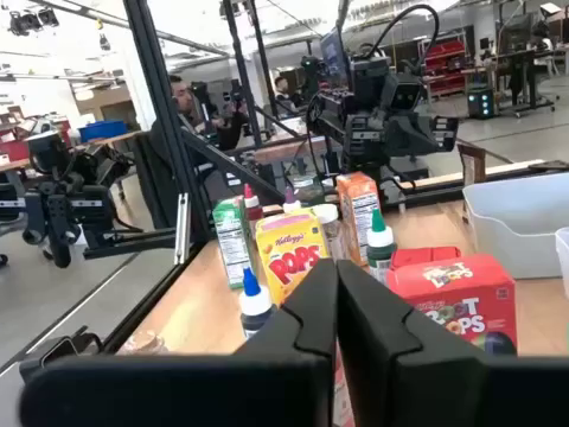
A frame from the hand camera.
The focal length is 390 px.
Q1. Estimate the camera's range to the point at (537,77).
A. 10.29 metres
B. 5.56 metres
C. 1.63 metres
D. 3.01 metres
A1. B

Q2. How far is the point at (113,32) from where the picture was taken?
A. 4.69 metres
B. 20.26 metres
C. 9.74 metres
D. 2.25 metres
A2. A

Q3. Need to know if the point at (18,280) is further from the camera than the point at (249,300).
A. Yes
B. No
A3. A

